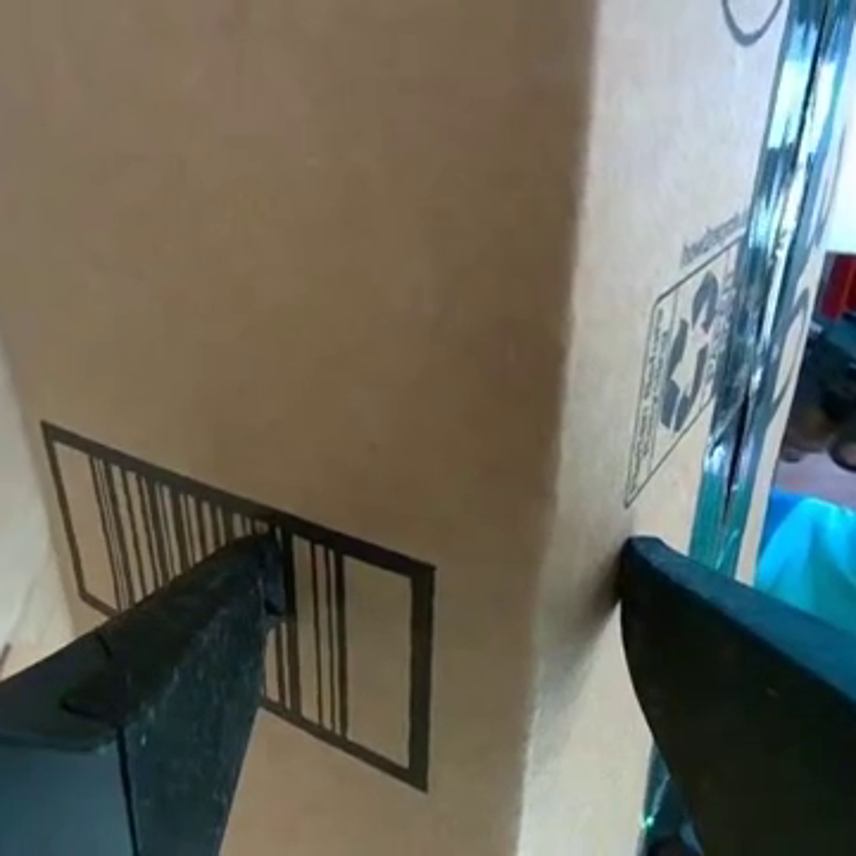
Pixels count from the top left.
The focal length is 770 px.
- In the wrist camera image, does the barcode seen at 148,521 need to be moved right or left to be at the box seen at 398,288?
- right
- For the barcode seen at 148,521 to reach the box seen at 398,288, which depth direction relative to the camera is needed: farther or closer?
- closer
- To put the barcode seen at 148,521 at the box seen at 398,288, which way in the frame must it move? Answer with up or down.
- up
